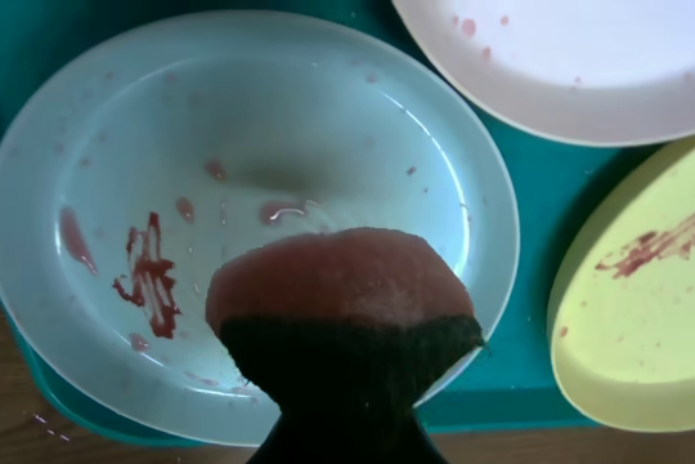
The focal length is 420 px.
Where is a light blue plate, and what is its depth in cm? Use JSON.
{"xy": [255, 142], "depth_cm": 14.3}
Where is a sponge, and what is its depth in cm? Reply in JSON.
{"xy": [339, 279], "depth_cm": 6.9}
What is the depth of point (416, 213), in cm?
16.2
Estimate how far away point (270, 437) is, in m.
0.061
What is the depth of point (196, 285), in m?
0.170
